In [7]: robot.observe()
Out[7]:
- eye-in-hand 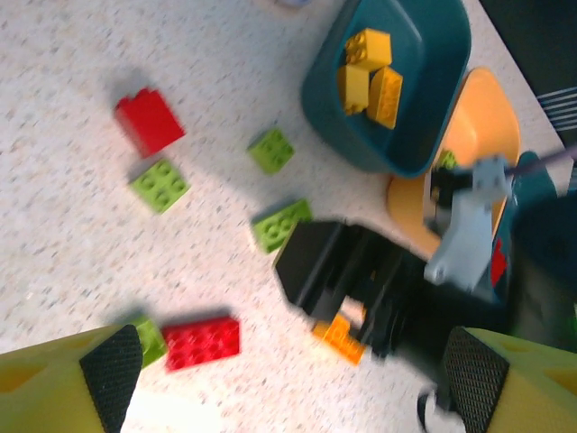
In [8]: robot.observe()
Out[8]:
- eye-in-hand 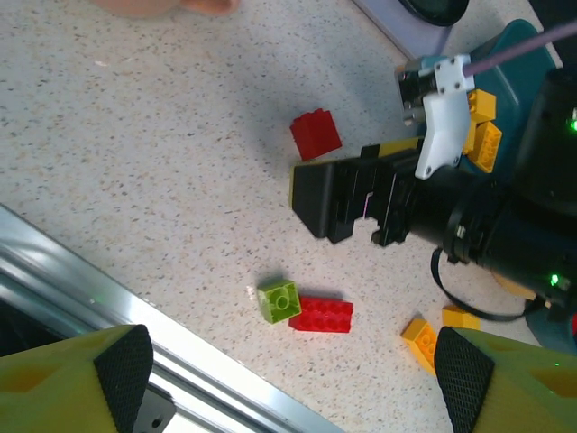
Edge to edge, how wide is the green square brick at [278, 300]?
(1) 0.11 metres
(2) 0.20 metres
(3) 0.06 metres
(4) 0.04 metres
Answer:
4
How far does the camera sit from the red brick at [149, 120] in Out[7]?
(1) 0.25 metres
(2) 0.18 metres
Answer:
1
